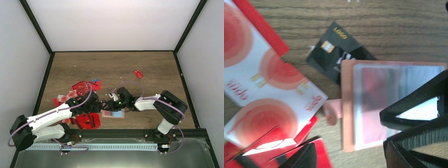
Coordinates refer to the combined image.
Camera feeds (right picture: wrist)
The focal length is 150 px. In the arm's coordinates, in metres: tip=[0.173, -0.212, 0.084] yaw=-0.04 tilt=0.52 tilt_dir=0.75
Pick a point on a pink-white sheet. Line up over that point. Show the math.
Pink-white sheet: at (266, 86)
Where the gripper would land: (324, 122)
Gap right in the picture ≈ -0.054 m
Gap up in the picture ≈ 0.041 m
Picture right, in the arm's axes = (cos(yaw), sin(yaw)) = (cos(-0.04), sin(-0.04)) = (0.999, -0.040)
Picture up, in the arm's axes = (-sin(yaw), cos(yaw)) = (0.040, 0.999)
Move = gap right × picture right + gap up × picture up = -0.054 × (0.999, -0.040) + 0.041 × (0.040, 0.999) = (-0.052, 0.043) m
Target = tip + move = (0.173, -0.212) + (-0.052, 0.043) = (0.121, -0.169) m
Length of the move = √((-0.052)² + 0.043²) = 0.067 m
Lined up already (within 0.02 m)? 0.067 ≥ 0.02, so no
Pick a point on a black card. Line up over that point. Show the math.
Black card: at (335, 51)
Where the gripper would land: (324, 122)
Gap right in the picture ≈ 0.014 m
Gap up in the picture ≈ 0.078 m
Picture right, in the arm's axes = (cos(yaw), sin(yaw)) = (cos(-0.04), sin(-0.04)) = (0.999, -0.040)
Picture up, in the arm's axes = (-sin(yaw), cos(yaw)) = (0.040, 0.999)
Move = gap right × picture right + gap up × picture up = 0.014 × (0.999, -0.040) + 0.078 × (0.040, 0.999) = (0.017, 0.077) m
Target = tip + move = (0.173, -0.212) + (0.017, 0.077) = (0.190, -0.135) m
Length of the move = √(0.017² + 0.077²) = 0.079 m
Lined up already (within 0.02 m)? 0.079 ≥ 0.02, so no
